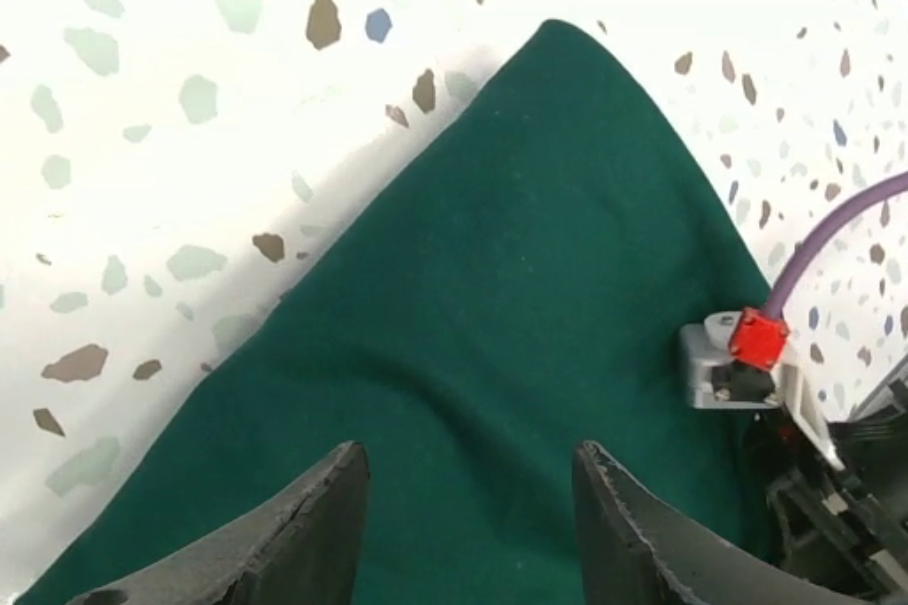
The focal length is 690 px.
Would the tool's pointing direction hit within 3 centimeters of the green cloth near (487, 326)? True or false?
False.
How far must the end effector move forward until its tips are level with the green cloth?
9.9 centimeters.
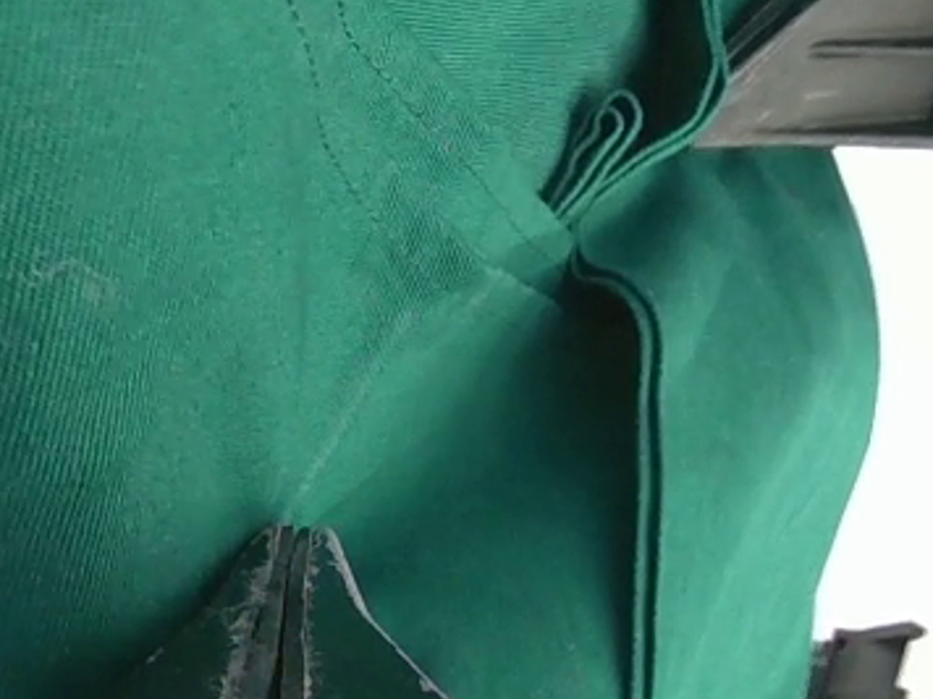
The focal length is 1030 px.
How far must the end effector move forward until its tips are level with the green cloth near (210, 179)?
1.2 centimeters.
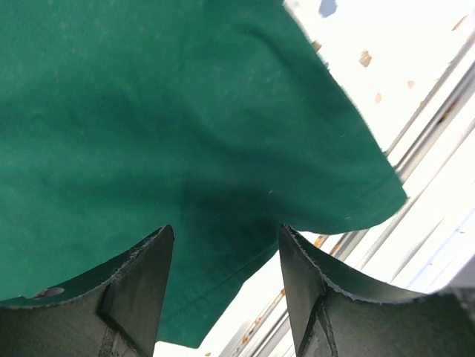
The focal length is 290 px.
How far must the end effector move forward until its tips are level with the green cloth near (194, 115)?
4.7 centimeters.
